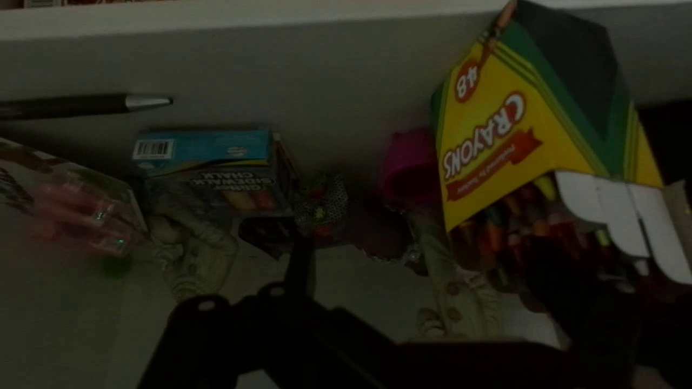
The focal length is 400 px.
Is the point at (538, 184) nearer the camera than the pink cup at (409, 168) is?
Yes
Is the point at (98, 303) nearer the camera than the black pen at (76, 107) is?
No
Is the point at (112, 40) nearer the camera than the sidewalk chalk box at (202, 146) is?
Yes
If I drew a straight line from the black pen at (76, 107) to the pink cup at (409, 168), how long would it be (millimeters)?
About 197 mm
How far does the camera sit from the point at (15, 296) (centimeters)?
About 38.6 cm
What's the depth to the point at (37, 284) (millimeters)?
About 410 mm
